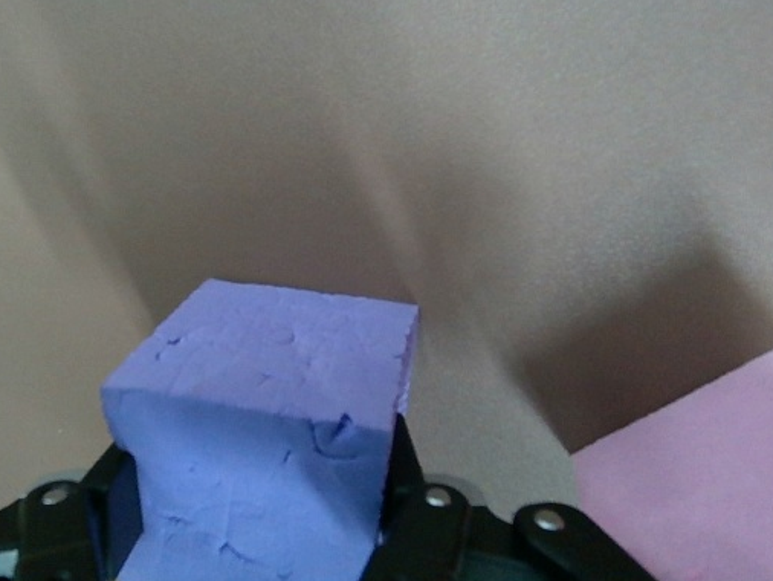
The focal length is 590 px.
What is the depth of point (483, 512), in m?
0.117
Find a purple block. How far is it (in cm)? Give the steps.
Position in the image: (258, 401)
Opposite edges: (110, 428), (387, 463)
Apparent span = sqrt((387 - 110)^2 + (463 - 428)^2) = 279 px
Physical span: about 6.0 cm
Depth = focal length * physical span / apparent span = 590 * 6.0 / 279 = 12.7 cm
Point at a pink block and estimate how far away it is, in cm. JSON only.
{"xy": [686, 485], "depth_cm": 12.4}
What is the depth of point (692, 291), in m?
0.141
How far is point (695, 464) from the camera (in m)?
0.127
